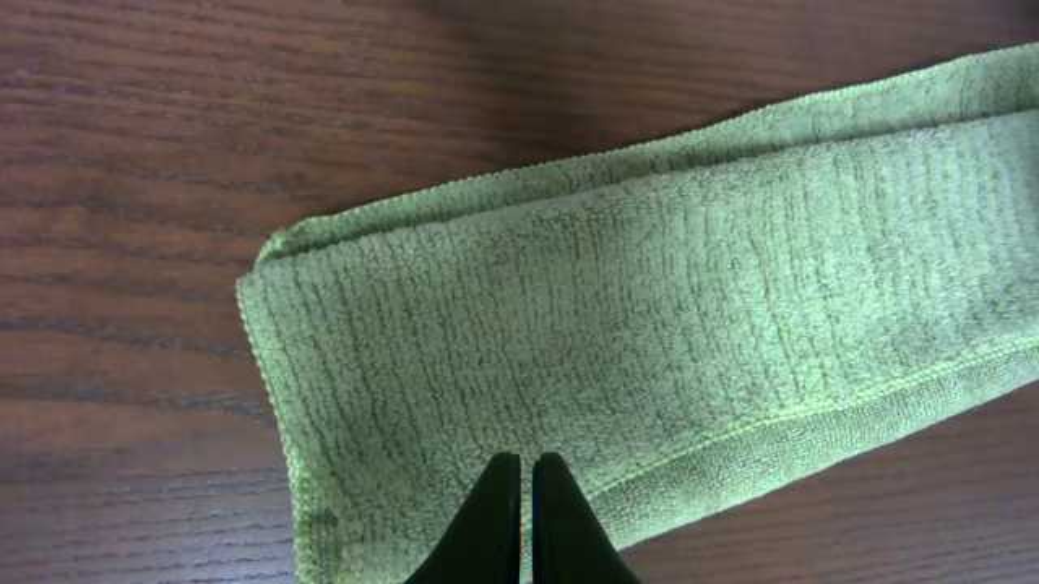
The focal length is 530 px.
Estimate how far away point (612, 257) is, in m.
0.164
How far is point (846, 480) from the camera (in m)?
0.175
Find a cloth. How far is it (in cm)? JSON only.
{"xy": [690, 309], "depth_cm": 16.8}
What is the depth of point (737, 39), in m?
0.192
